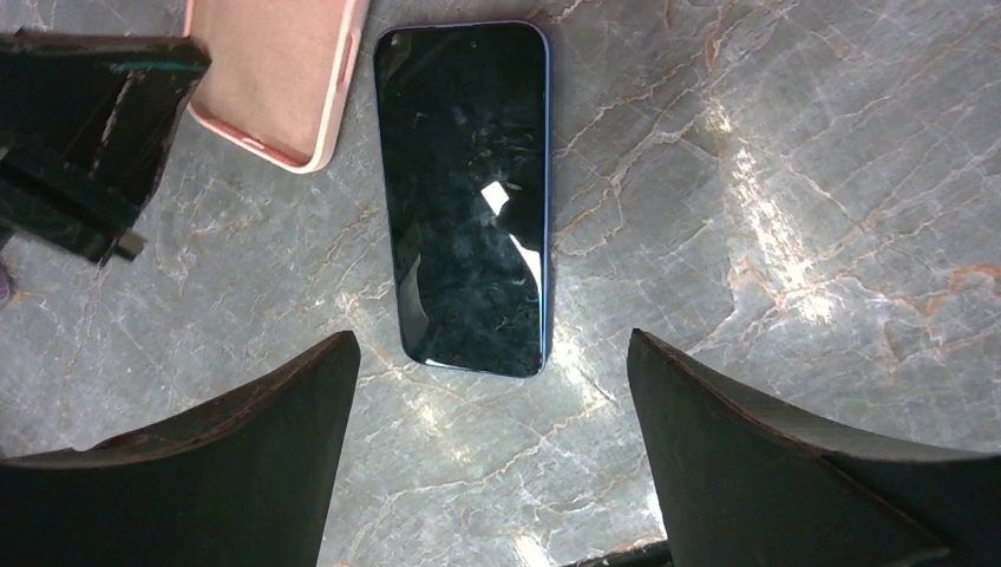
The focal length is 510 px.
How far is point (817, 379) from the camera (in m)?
0.202
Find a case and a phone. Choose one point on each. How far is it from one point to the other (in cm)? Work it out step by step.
Case: pixel (277, 71), depth: about 21.9 cm
Phone: pixel (472, 190), depth: about 20.6 cm
Difference across the image: about 10.1 cm
Depth difference = 21.9 - 20.6 = 1.3 cm
Distance = sqrt(difference across the image^2 + depth difference^2) = sqrt(10.1^2 + 1.3^2) = 10.2 cm
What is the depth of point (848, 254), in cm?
18.4
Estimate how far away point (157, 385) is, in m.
0.317
